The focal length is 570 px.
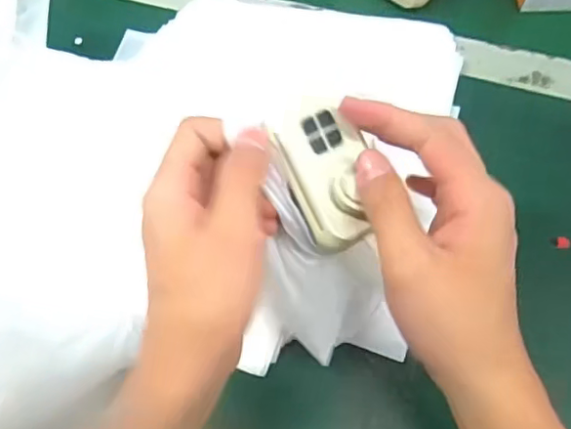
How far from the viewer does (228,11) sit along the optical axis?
0.510 meters

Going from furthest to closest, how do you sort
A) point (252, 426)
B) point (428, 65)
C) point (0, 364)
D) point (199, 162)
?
1. point (428, 65)
2. point (252, 426)
3. point (0, 364)
4. point (199, 162)

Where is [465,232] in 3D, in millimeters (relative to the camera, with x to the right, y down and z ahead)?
(83, 9, 275)

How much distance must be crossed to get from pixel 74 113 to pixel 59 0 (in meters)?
0.134

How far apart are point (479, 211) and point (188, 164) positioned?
5.61 inches

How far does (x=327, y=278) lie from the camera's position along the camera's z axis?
13.34 inches

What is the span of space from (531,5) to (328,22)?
171mm

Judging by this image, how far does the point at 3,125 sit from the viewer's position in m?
0.397

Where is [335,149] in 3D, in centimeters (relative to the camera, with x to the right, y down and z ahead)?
(2.6, -3.5, 31.9)

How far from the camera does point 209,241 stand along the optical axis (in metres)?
0.265

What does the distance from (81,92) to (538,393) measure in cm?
37.3

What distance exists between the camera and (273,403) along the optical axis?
371 mm

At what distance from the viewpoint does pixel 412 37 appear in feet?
1.624

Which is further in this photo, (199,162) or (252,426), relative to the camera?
(252,426)

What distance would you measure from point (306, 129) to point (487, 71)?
0.236 metres

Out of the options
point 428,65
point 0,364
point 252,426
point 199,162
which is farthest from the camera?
point 428,65

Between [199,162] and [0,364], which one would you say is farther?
[0,364]

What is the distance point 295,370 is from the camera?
379 mm

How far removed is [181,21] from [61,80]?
0.401 ft

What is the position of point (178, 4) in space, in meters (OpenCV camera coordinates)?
(-0.096, -0.183, 0.512)

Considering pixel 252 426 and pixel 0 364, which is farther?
pixel 252 426

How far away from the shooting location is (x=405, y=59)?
1.601 ft

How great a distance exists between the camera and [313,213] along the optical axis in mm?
315
